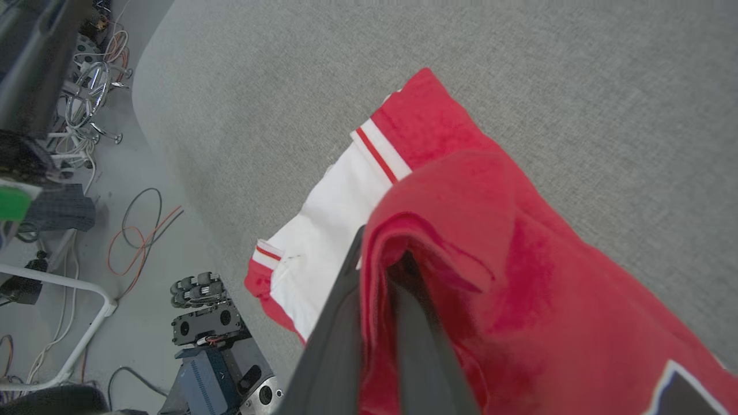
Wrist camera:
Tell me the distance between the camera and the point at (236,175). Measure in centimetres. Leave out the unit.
25.6
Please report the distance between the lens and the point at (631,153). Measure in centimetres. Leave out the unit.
13.0
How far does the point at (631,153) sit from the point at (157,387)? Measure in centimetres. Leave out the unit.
124.0
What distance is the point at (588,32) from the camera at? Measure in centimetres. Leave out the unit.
14.8
